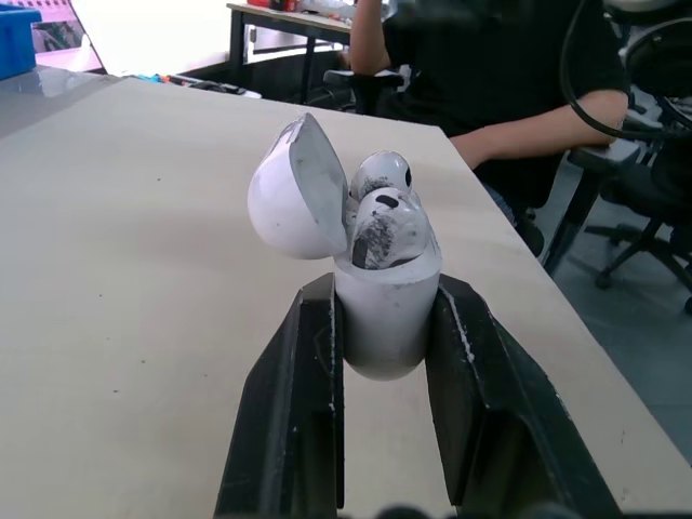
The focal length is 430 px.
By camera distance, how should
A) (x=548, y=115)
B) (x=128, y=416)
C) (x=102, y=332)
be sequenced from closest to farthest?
(x=128, y=416), (x=102, y=332), (x=548, y=115)

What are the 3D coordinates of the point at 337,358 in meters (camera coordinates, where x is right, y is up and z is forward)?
(-0.002, -0.015, 0.066)

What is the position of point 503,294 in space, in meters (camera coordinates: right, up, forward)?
(0.092, -0.021, 0.251)

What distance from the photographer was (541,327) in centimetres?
23.0

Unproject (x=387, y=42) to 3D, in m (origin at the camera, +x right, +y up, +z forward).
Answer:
(0.085, 0.473, 0.922)

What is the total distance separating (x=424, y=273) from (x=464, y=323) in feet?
0.036

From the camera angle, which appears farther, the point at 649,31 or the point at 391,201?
the point at 649,31

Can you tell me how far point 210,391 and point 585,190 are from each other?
0.847 metres

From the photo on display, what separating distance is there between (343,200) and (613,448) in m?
0.164

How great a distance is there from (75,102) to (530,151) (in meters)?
0.724

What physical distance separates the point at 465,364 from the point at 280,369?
0.029 m

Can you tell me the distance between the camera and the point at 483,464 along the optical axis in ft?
0.211

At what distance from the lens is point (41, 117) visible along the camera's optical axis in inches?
14.33

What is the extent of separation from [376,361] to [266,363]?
24 millimetres

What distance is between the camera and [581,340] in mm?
226

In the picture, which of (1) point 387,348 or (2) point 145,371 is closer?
(1) point 387,348

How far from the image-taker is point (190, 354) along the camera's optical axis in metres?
0.171

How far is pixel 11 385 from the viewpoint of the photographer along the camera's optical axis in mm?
145

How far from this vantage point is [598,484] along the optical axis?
0.175 ft

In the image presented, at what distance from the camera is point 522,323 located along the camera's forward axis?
0.231m

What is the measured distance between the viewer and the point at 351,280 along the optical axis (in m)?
0.073

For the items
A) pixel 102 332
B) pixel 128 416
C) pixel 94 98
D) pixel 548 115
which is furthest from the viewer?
pixel 548 115

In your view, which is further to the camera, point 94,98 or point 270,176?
point 94,98
